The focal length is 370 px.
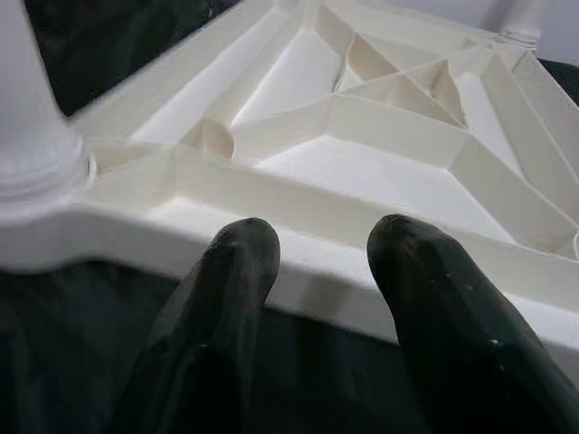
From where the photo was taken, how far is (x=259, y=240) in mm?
87

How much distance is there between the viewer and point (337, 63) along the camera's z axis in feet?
0.936

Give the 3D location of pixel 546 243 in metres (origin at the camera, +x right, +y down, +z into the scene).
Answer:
(0.114, 0.011, 0.167)

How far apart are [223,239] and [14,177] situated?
7.7 centimetres

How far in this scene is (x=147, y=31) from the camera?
0.298m

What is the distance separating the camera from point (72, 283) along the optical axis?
12.6cm

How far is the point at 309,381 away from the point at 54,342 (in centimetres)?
8.0

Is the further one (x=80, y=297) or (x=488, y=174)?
(x=488, y=174)

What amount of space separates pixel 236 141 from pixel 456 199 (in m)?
0.117

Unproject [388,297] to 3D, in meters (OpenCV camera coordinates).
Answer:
(0.023, 0.019, 0.089)

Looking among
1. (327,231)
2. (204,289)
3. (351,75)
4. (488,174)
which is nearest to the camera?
(204,289)

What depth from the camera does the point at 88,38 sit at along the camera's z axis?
10.70 inches

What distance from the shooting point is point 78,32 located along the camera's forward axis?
10.96 inches

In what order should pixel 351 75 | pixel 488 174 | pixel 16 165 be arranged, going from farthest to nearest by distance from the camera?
pixel 351 75 > pixel 488 174 > pixel 16 165

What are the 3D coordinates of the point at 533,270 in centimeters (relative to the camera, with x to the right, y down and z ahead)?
(9.0, 1.9, 14.0)

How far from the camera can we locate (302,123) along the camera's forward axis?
19.8 centimetres

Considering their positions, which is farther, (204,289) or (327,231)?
(327,231)

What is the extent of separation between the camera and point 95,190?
0.123 meters

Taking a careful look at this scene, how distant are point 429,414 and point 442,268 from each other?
0.083ft

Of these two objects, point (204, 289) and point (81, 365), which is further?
point (81, 365)

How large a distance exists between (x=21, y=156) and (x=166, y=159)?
0.145ft

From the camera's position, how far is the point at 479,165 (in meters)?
0.201
